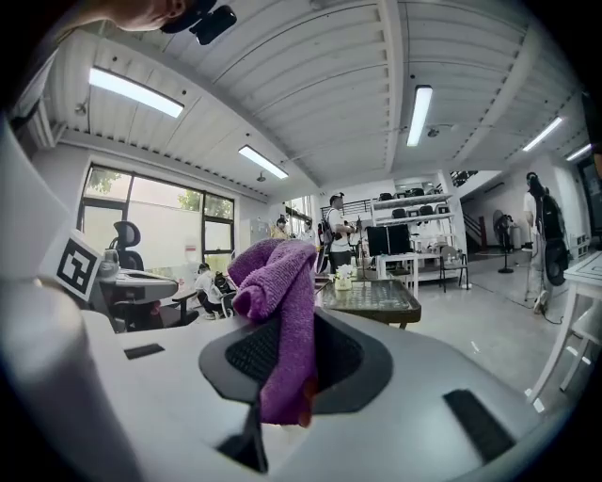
range to the spot at pixel (303,129) (m) ... 2.04
d(the spot at pixel (224,194), the spot at pixel (306,137)) (m) ... 2.70
measured depth of the spot at pixel (262,202) (m) ... 4.80
direct distance the spot at pixel (355,313)–the spot at pixel (396,255) (m) ... 1.95
the spot at pixel (303,129) to the spot at pixel (240,224) straight line (m) ... 2.81
